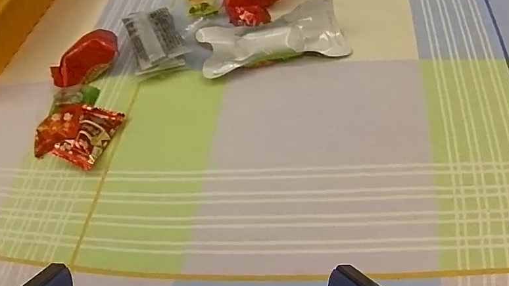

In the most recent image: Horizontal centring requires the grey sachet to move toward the right.
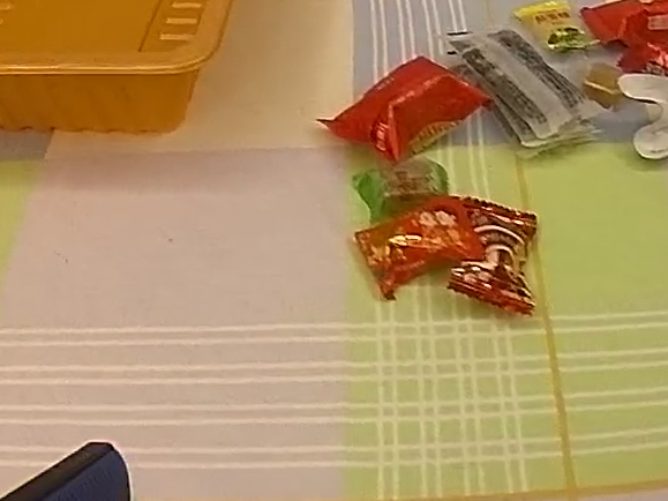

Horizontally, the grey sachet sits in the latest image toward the right.
